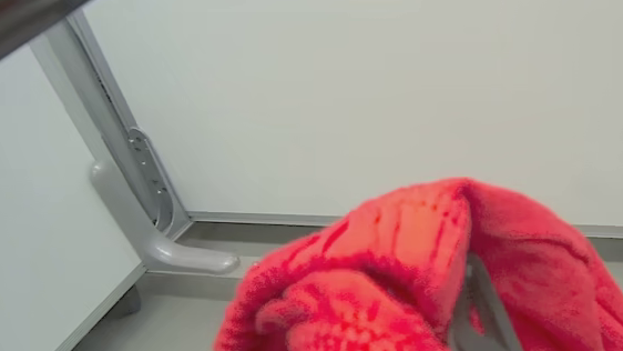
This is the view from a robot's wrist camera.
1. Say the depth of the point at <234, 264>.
81.8 cm
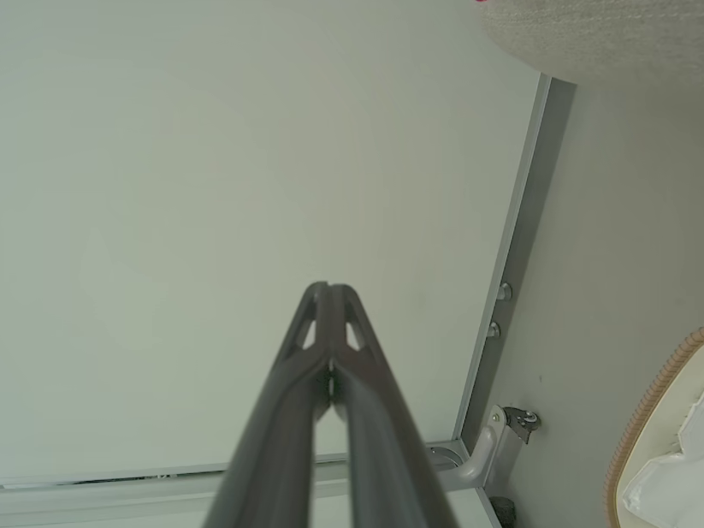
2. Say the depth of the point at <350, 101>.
60.7 cm
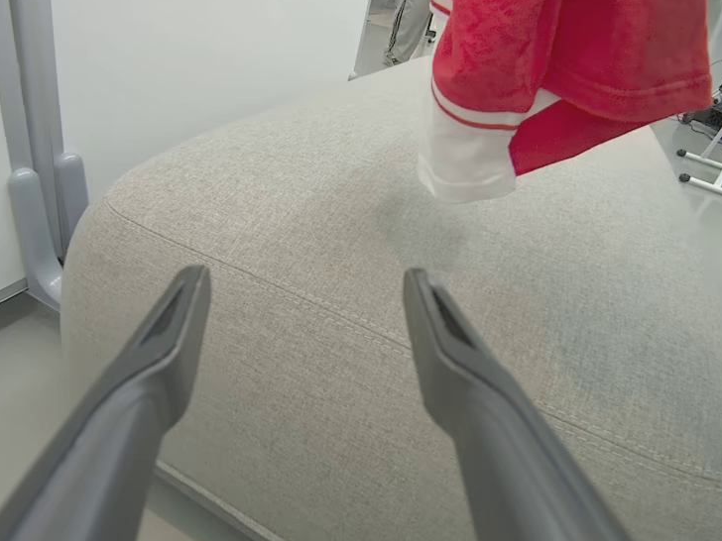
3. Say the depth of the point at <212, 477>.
38.3 cm
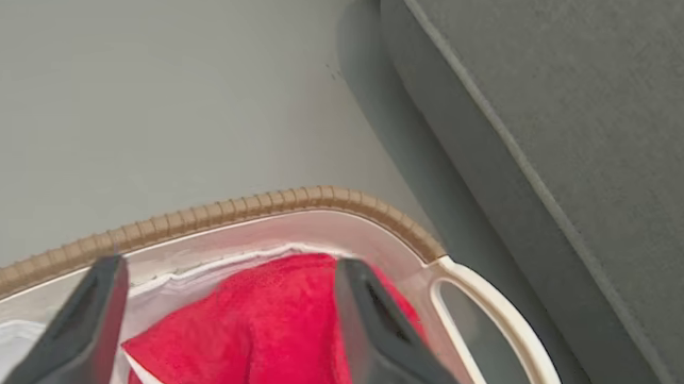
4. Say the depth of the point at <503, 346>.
45.9 cm
